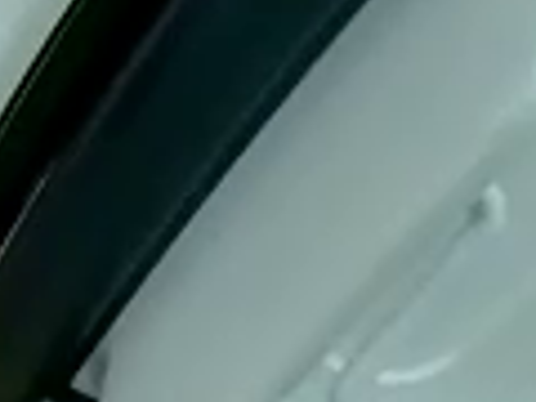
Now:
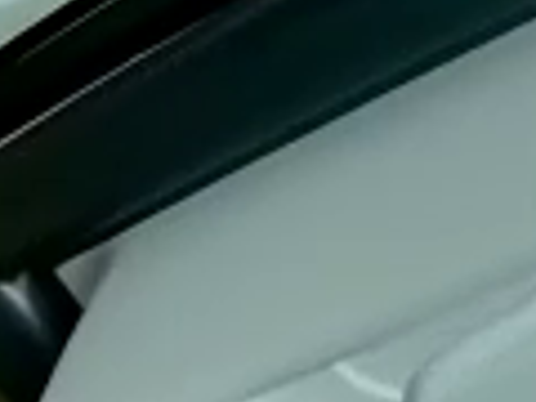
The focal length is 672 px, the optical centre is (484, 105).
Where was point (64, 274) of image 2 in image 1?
[80, 385]
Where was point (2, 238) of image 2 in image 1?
[8, 380]
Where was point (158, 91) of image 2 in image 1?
[70, 204]
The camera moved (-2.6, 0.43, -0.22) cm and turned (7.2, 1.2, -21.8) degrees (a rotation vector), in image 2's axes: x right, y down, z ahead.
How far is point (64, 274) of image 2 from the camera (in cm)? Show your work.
Match in image 1: (80, 385)
Lens distortion: too large to triangulate
Depth by eye ~ 13.0 cm
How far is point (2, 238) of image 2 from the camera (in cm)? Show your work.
Match in image 1: (8, 380)
Lens distortion: too large to triangulate
Depth by eye ~ 12.0 cm
